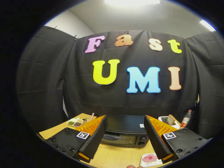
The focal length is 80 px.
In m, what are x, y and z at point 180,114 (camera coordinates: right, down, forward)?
(0.758, 0.416, 0.518)

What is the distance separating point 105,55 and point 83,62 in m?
0.290

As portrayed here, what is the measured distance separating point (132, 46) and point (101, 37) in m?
0.451

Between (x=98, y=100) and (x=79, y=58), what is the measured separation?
0.635m

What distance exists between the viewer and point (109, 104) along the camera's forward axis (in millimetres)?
724

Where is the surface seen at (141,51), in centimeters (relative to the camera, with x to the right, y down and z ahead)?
(28.7, -39.0, 67.4)

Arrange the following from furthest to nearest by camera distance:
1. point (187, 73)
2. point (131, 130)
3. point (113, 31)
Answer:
point (113, 31) > point (187, 73) > point (131, 130)

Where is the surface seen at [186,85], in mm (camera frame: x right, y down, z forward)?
(781, 14, 504)

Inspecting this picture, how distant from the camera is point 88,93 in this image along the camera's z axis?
786 mm

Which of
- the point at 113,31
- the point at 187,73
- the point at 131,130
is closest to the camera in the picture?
the point at 131,130

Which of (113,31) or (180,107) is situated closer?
(180,107)

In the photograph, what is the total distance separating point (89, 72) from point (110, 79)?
26.0 cm

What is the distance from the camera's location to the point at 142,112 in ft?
2.102

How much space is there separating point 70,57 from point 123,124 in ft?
3.597

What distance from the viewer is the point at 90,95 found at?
77.9 cm

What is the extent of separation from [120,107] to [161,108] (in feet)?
1.379

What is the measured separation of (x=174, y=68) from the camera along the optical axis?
1.864 feet

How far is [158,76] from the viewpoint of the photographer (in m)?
0.619

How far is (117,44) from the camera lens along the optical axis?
747mm

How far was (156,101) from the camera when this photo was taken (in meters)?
0.613

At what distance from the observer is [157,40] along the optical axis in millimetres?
627

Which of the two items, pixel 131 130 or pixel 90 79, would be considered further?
pixel 90 79

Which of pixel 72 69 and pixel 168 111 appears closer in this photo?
pixel 168 111
